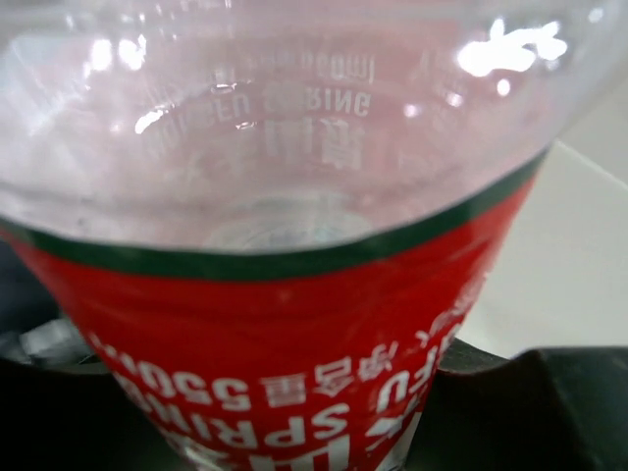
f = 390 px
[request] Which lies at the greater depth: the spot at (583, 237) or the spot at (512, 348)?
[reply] the spot at (512, 348)
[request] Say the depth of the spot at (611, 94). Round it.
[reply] 39 cm
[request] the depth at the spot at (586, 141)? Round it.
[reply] 41 cm
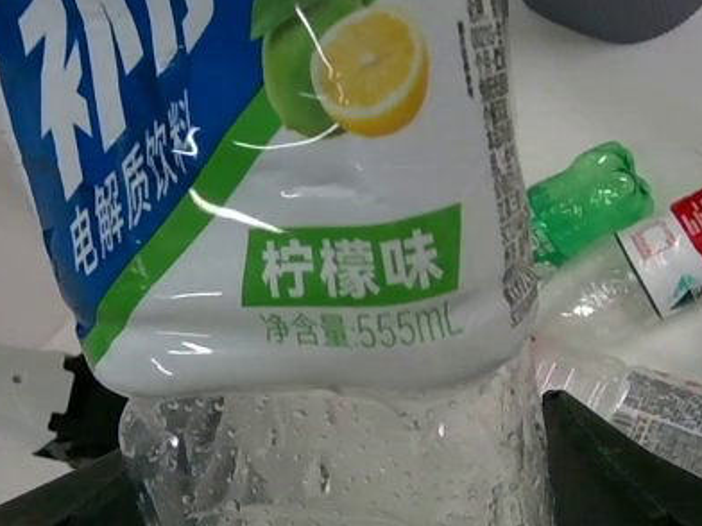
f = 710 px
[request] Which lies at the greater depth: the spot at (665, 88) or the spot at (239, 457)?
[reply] the spot at (665, 88)
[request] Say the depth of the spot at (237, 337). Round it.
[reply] 8 cm
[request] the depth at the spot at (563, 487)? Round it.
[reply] 12 cm
